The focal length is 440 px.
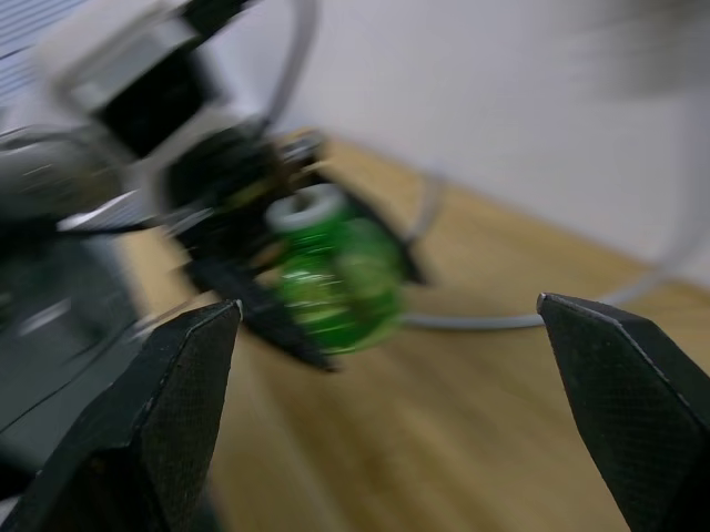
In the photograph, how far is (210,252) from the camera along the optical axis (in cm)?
17.1

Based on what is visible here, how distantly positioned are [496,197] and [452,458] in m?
0.24

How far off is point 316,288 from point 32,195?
15.0 cm

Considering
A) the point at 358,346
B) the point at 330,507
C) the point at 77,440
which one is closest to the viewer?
the point at 77,440

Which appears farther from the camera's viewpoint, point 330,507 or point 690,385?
point 330,507

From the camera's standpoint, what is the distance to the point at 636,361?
0.229 feet

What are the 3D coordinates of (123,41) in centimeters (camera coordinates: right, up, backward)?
(-7.4, 7.1, -13.7)

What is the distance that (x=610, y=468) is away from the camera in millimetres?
77

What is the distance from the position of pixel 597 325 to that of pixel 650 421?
0.02 m

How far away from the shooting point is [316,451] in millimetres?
265

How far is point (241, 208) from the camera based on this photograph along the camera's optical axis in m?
0.17

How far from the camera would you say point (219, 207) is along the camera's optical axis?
170mm

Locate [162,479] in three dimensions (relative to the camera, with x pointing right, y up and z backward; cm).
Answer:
(-2.8, -3.2, -6.3)

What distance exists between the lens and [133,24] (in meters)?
0.14

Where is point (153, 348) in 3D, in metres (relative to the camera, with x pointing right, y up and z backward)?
(-0.035, -0.015, -0.074)

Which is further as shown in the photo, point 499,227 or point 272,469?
point 499,227

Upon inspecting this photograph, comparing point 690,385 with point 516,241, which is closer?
point 690,385

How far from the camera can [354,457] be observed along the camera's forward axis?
257 mm

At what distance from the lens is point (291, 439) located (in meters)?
0.28

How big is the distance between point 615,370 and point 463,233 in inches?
12.15

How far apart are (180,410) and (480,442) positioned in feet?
0.71

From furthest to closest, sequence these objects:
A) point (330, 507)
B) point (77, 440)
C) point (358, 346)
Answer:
point (330, 507), point (358, 346), point (77, 440)
